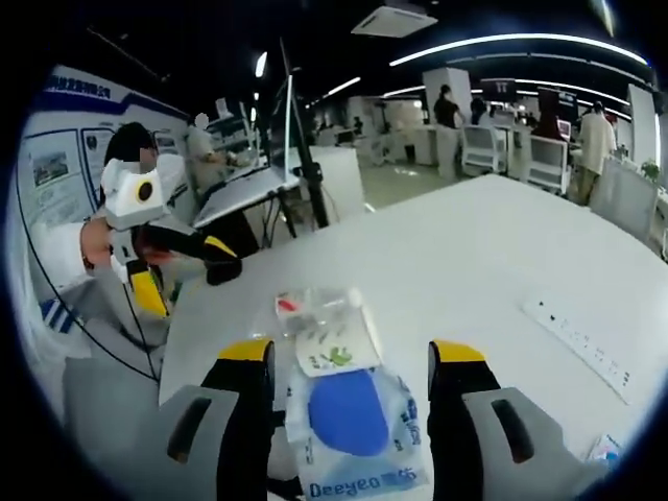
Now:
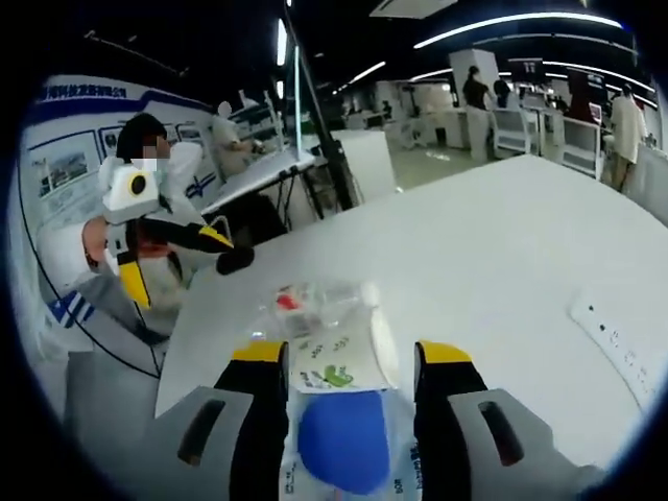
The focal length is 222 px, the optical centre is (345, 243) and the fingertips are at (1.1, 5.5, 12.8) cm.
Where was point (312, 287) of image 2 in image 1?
[308, 293]
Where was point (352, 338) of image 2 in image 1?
[348, 326]
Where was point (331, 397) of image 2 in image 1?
[332, 378]
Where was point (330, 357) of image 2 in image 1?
[333, 341]
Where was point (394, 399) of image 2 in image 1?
[382, 375]
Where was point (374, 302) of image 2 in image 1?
[358, 303]
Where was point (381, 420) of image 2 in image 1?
[374, 393]
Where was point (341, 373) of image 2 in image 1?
[343, 352]
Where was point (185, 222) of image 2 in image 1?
[188, 231]
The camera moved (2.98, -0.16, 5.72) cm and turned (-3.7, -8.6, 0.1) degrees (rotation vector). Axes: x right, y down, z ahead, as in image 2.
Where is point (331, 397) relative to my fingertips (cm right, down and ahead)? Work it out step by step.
Same point in image 1: (332, 378)
Lens distortion: too large to triangulate
Depth by eye ≈ 16.2 cm
Right of the camera ≈ -1.2 cm
Down from the camera ≈ 13.7 cm
From the fingertips = (right, down, depth) - fingertips = (-1.2, 13.7, 16.2) - (1.1, 5.5, 12.8) = (-2.3, 8.2, 3.4) cm
Would closing now pinch that exact spot? no
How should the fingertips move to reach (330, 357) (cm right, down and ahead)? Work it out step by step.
Same point in image 1: (333, 341)
Lens distortion: small
With the camera's turn undone = (333, 341) rotated by (3.7, 8.6, -0.1) degrees = (366, 325)
Shift in x = 366 - 330 = 36 px
Pixels from centre = 366 - 345 = 21 px
Depth = (focal length × move right - pixels from centre × move ahead) / shift = (222 × 2.98 - 21 × 5.72) / 36 = (661.56 - 120.12) / 36 = 541.44 / 36 = 15.0 cm
Right of the camera ≈ -1.1 cm
Down from the camera ≈ 8.5 cm
From the fingertips = (right, down, depth) - fingertips = (-1.1, 8.5, 15.0) - (1.1, 5.5, 12.8) = (-2.2, 3.0, 2.2) cm
Would closing now pinch that exact spot? no
